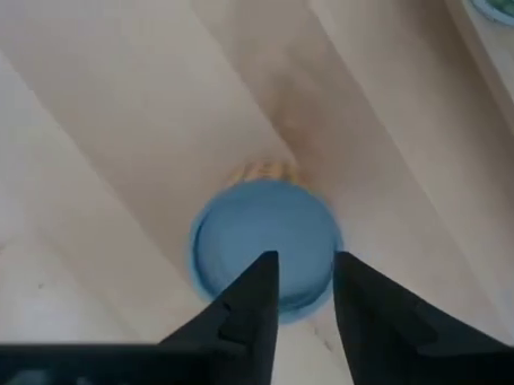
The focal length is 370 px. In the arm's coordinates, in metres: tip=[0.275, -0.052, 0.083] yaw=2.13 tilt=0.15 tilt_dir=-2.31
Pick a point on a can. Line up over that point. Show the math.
Can: pixel (266, 215)
Spot straight below the gripper: (306, 221)
Offset right in the picture ≈ -0.017 m
Offset up in the picture ≈ 0.003 m
Picture right, in the arm's axes = (cos(yaw), sin(yaw)) = (cos(2.13), sin(2.13)) = (-0.531, 0.848)
Picture up, in the arm's axes = (-sin(yaw), cos(yaw)) = (-0.848, -0.531)
Move = offset right × picture right + offset up × picture up = -0.017 × (-0.531, 0.848) + 0.003 × (-0.848, -0.531) = (0.006, -0.016) m
Goal = tip + move = (0.275, -0.052) + (0.006, -0.016) = (0.281, -0.068) m
Length of the move = √(0.006² + (-0.016)²) = 0.017 m
Lined up before the move (within 0.02 m)? 0.017 < 0.02, so yes
